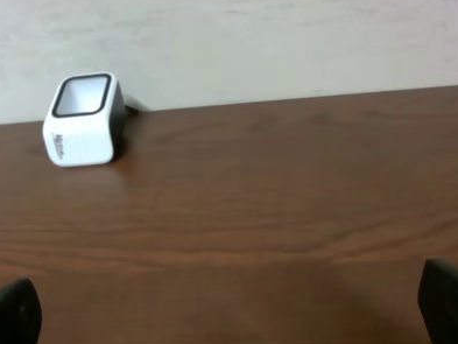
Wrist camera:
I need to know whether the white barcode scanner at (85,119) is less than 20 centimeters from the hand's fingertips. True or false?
False.
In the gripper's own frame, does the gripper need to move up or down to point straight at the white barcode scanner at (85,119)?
Down.
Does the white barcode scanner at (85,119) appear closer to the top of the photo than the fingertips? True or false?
True.
